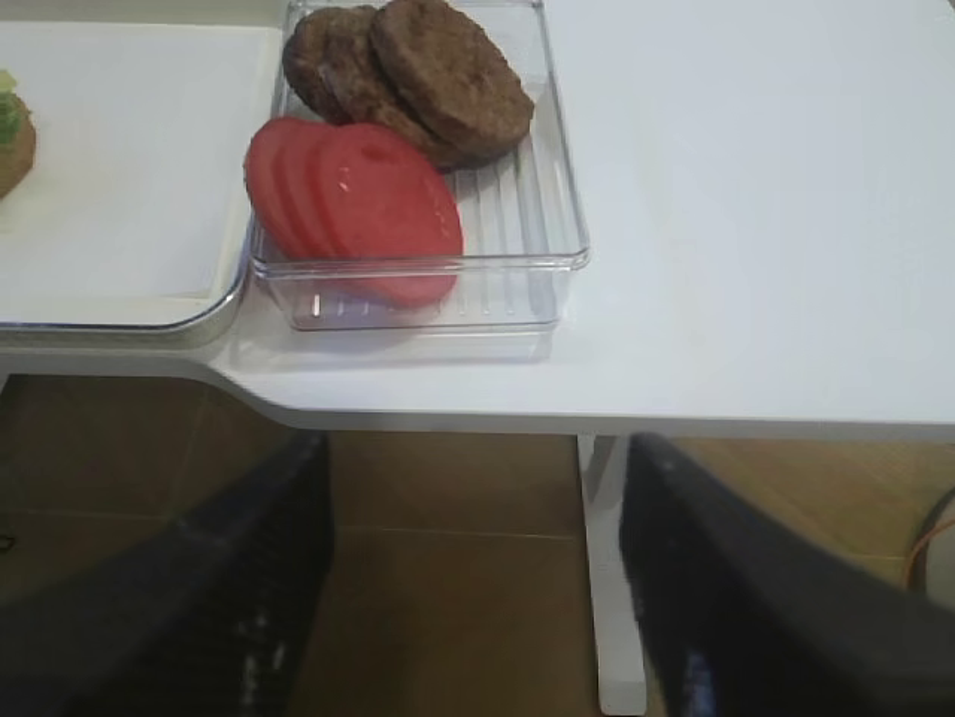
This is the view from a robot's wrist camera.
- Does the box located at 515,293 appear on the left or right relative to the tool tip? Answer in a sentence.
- To reach the box located at 515,293, the hand has to go right.
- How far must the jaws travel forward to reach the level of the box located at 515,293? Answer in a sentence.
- The box located at 515,293 lies ahead of the gripper tips, along the gripper axis, by 0.216 meters.
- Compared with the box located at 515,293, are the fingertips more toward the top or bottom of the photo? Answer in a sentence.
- The fingertips are closer to the bottom edge than the box located at 515,293.
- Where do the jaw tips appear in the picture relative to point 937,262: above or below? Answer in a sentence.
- In the picture, the jaw tips are below point 937,262.
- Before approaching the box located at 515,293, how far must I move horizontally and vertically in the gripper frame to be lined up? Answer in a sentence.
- To center the box located at 515,293 on the tool axis, the gripper moves 0.018 meters right and 0.038 meters down.
